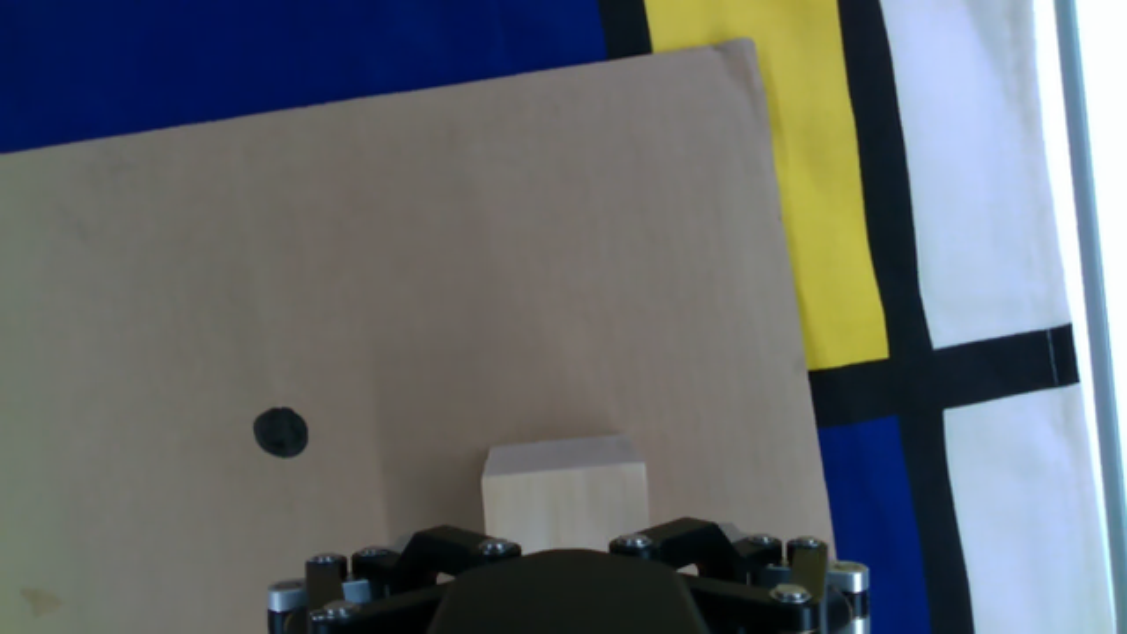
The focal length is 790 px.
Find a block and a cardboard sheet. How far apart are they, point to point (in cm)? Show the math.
Block: at (566, 501), depth: about 28.5 cm
Cardboard sheet: at (467, 266), depth: about 34.4 cm
Offset across the image: about 9.8 cm
Depth offset = 34.4 - 28.5 = 5.9 cm
Total distance = sqrt(offset across the image^2 + depth offset^2) = sqrt(9.8^2 + 5.9^2) = 11.4 cm
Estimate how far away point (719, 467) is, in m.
0.353
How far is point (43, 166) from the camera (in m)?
0.332
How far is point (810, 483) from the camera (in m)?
0.356
